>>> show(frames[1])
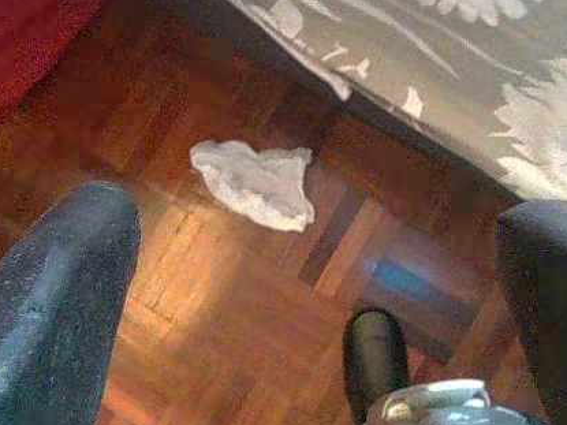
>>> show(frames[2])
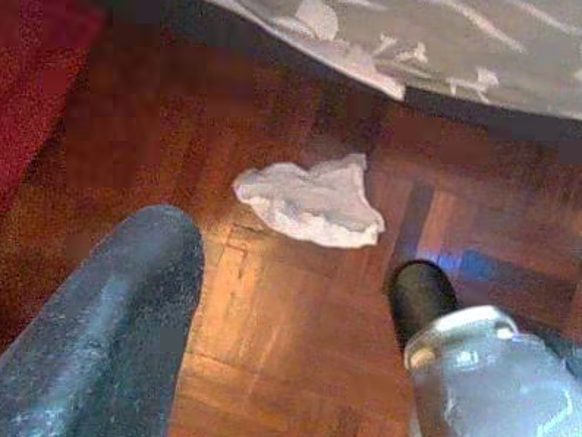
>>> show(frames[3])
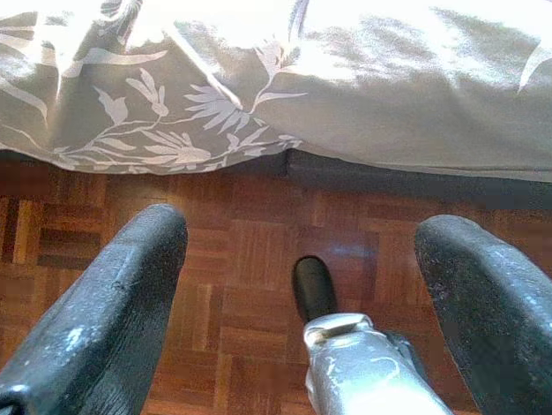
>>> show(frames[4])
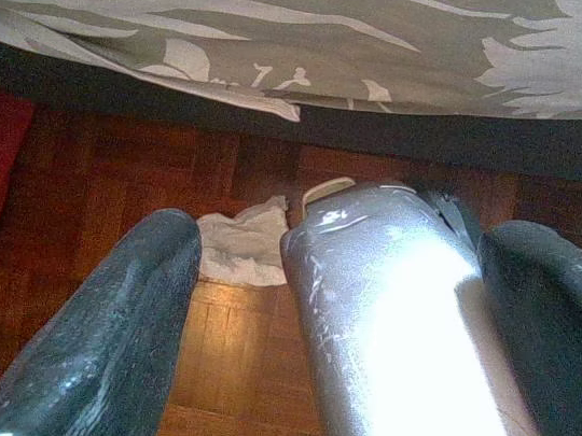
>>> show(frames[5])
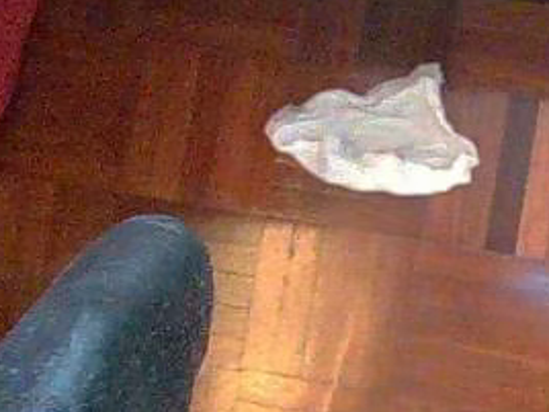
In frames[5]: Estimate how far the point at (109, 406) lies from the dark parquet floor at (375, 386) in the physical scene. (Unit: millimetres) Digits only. 633
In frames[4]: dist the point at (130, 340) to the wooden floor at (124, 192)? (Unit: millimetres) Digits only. 535
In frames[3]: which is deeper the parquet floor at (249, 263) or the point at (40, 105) parquet floor at (249, 263)
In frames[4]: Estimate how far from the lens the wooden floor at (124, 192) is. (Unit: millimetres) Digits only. 561
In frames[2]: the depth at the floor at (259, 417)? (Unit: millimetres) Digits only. 683
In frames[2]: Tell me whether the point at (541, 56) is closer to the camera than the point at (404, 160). yes
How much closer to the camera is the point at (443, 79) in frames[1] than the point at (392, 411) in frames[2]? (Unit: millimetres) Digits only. 276
